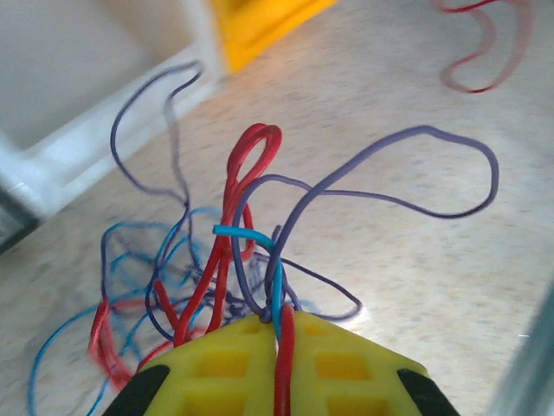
Operator: Please tell me the depth of pixel <109, 141> as seen from the camera. Report lengths in inches.
Robot: Looks like 6.2 in.
Operator: which is nearer, pixel <518, 153> or pixel <539, 388>
Robot: That's pixel <539, 388>.
Operator: How far away from the viewer does pixel <215, 128> sit in inches?
Robot: About 8.5 in.
Operator: How far is pixel <196, 141> from me, looking through this camera in inches?
Robot: It's 8.3 in away.
Operator: Please report the distance between the lens and pixel <121, 126>. Report lengths in inches.
Robot: Approximately 6.3 in.
Operator: How far is pixel <60, 279> from me, looking through this camera in inches?
Robot: Roughly 6.6 in from the viewpoint.
Operator: how far is it pixel <60, 279> to pixel <109, 141>
Report lengths in inches.
Robot: Approximately 2.9 in.
Operator: How far off is pixel <539, 388> from pixel <121, 126> in inches?
Robot: About 13.3 in, straight-line.
